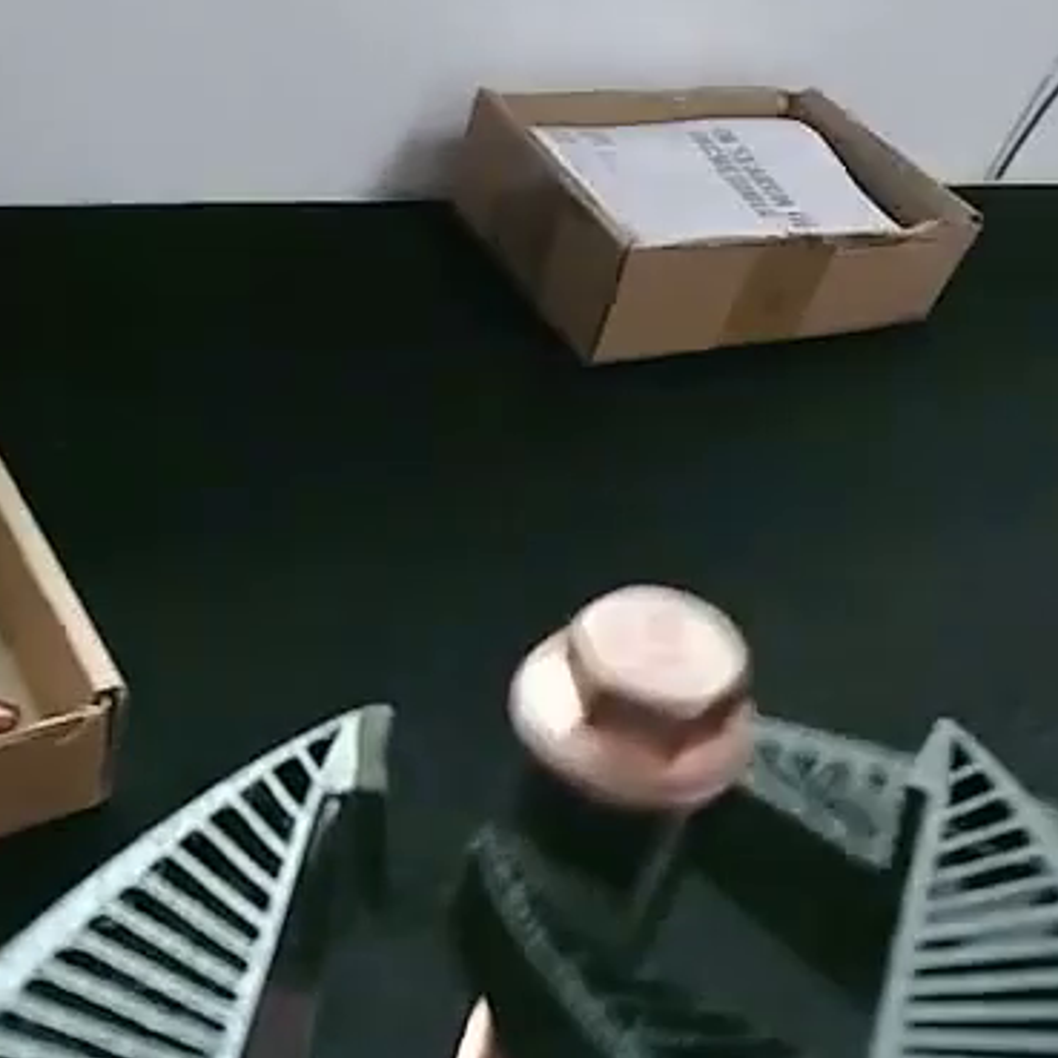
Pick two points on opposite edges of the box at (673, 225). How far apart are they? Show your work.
Actual size ≈ 21.4 cm
Endpoints: (468, 225), (979, 225)
Apparent size = 979 - 468 = 511 px
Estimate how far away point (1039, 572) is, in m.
0.438
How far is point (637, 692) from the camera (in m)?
0.107
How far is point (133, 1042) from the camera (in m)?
0.089
